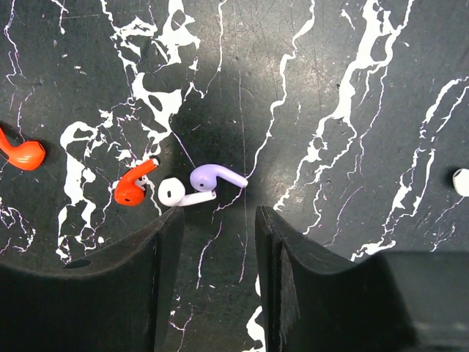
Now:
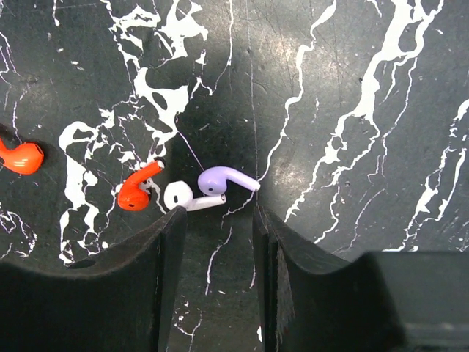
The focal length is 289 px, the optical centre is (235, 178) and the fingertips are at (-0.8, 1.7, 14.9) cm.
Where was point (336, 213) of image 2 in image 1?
[319, 209]
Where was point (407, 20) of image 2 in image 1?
[377, 34]
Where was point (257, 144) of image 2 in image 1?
[245, 143]
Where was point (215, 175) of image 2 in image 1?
[206, 172]
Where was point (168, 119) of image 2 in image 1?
[162, 120]
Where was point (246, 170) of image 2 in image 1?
[235, 168]
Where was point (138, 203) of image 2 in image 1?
[134, 198]
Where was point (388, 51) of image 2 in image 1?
[362, 60]
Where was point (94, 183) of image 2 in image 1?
[92, 180]
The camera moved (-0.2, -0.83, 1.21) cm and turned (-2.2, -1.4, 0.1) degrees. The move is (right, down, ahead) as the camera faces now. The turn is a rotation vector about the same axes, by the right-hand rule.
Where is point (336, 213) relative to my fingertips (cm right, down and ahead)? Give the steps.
In image 1: (319, 209)
Lens distortion: small
With the camera's turn undone = (319, 209) rotated by (2.2, 1.4, -0.1) degrees = (326, 198)
Shift in y = 198 - 213 = -15 px
Pixels from centre = 198 - 178 = 20 px
Depth = (focal length * move down - pixels from centre * move ahead) / shift = (289 * (-0.83) - 20 * 1.21) / (-15) = (-239.87 - 24.2) / (-15) = -264.07 / (-15) = 17.6 cm
Right of the camera = (x - centre x) * depth / focal length = (336 - 235) * 17.6 / 289 = 6.2 cm
Down from the camera = (y - centre y) * depth / focal length = (213 - 178) * 17.6 / 289 = 2.1 cm
Offset = (right, down, depth) - fingertips = (6.2, 2.1, 17.6) - (-0.8, 1.7, 14.9) = (7.0, 0.4, 2.7) cm
Between the fingers? no
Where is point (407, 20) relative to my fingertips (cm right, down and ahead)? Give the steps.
In image 1: (377, 34)
Lens distortion: small
With the camera's turn undone = (377, 34) rotated by (2.2, 1.4, -0.1) degrees = (389, 18)
Shift in x = 389 - 407 = -18 px
Pixels from centre = 389 - 235 = 154 px
Depth = (focal length * move right - pixels from centre * move ahead) / shift = (289 * (-0.2) - 154 * 1.21) / (-18) = (-57.8 - 186.34) / (-18) = -244.14 / (-18) = 13.6 cm
Right of the camera = (x - centre x) * depth / focal length = (407 - 235) * 13.6 / 289 = 8.1 cm
Down from the camera = (y - centre y) * depth / focal length = (20 - 178) * 13.6 / 289 = -7.4 cm
Offset = (right, down, depth) - fingertips = (8.1, -7.4, 13.6) - (-0.8, 1.7, 14.9) = (8.9, -9.1, -1.3) cm
Between the fingers? no
